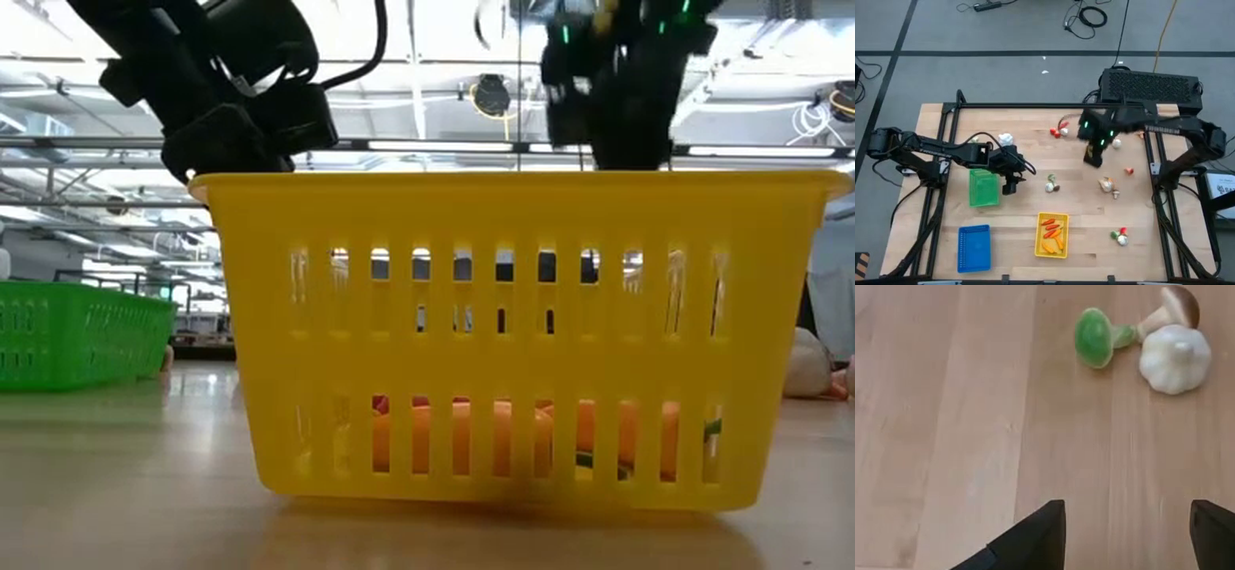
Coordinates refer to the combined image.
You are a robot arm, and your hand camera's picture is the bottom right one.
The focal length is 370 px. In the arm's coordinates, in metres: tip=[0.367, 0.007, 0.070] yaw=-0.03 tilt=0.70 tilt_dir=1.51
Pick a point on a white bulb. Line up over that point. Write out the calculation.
White bulb: at (1175, 359)
Going straight down, the gripper lands at: (1114, 550)
Error right in the picture: about 0.030 m
Error up in the picture: about 0.090 m
Picture right, in the arm's axes = (cos(yaw), sin(yaw)) = (cos(-0.03), sin(-0.03)) = (1.000, -0.030)
Picture up, in the arm's axes = (-sin(yaw), cos(yaw)) = (0.030, 1.000)
Move = error right * picture right + error up * picture up = 0.030 * (1.000, -0.030) + 0.090 * (0.030, 1.000) = (0.033, 0.089) m
Goal = tip + move = (0.367, 0.007) + (0.033, 0.089) = (0.400, 0.096) m
Length of the move = sqrt(0.033^2 + 0.089^2) = 0.095 m
Already lined up (within 0.02 m)? 0.095 >= 0.02, so no
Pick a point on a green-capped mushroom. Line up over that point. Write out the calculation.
Green-capped mushroom: at (1093, 338)
Going straight down, the gripper lands at: (1114, 550)
Error right in the picture: about -0.010 m
Error up in the picture: about 0.105 m
Picture right, in the arm's axes = (cos(yaw), sin(yaw)) = (cos(-0.03), sin(-0.03)) = (1.000, -0.030)
Picture up, in the arm's axes = (-sin(yaw), cos(yaw)) = (0.030, 1.000)
Move = error right * picture right + error up * picture up = -0.010 * (1.000, -0.030) + 0.105 * (0.030, 1.000) = (-0.007, 0.105) m
Goal = tip + move = (0.367, 0.007) + (-0.007, 0.105) = (0.360, 0.112) m
Length of the move = sqrt((-0.007)^2 + 0.105^2) = 0.105 m
Already lined up (within 0.02 m)? 0.105 >= 0.02, so no
